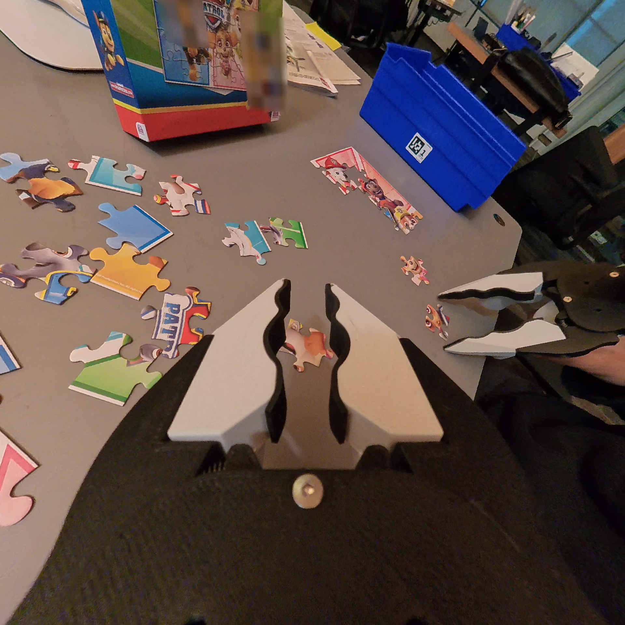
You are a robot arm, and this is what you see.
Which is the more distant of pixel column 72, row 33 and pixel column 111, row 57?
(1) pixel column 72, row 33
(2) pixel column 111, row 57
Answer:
(1) pixel column 72, row 33
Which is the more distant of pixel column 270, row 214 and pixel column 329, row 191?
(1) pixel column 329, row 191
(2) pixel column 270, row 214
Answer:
(1) pixel column 329, row 191
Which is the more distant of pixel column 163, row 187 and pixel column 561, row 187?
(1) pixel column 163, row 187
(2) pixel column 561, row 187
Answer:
(2) pixel column 561, row 187
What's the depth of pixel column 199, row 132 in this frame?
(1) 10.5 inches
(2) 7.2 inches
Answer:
(1) 10.5 inches
